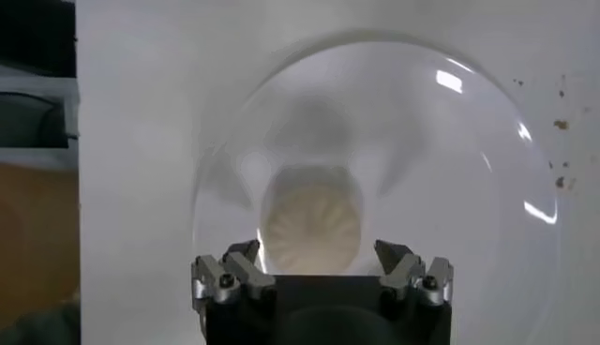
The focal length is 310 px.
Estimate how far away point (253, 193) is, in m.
0.26
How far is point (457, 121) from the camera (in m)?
0.27
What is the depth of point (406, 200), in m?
0.28
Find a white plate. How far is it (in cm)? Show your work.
Pixel: (380, 109)
Edges: (233, 122), (558, 236)
Size in pixels = sqrt((558 - 233)^2 + (236 - 122)^2) = 344 px
True size ≈ 30.1 cm
Depth = focal length * true size / size in pixels = 310 * 30.1 / 344 = 27.1 cm
